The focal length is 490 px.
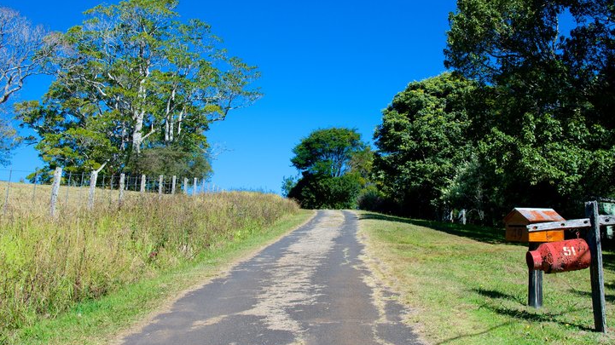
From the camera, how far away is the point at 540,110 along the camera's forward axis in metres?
19.7

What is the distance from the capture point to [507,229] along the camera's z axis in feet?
24.2

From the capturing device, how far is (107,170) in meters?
41.7

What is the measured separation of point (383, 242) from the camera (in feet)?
54.4

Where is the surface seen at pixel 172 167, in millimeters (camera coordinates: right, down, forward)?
(-10094, -389, 36094)

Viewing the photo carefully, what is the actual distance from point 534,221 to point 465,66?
16.8 meters

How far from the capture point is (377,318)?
651 cm

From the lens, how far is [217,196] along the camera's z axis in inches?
819

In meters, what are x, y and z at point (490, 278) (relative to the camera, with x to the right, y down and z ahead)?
(3.66, 2.11, 9.97)

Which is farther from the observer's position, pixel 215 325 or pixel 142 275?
pixel 142 275

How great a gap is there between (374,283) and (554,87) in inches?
571

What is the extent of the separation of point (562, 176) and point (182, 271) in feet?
46.4

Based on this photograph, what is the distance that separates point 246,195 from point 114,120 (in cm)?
1974

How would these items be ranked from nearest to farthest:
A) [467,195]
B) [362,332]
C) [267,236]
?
[362,332] < [267,236] < [467,195]

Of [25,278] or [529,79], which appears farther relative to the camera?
[529,79]

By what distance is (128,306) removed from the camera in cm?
705

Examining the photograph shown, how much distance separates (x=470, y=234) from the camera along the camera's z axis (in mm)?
21600

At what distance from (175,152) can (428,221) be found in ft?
63.7

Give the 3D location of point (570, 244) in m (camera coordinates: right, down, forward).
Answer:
(3.41, 0.93, 6.52)

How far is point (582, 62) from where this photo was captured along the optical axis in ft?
66.6

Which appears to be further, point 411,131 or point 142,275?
point 411,131

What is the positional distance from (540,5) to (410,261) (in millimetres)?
13887

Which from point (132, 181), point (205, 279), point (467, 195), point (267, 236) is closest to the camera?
point (205, 279)
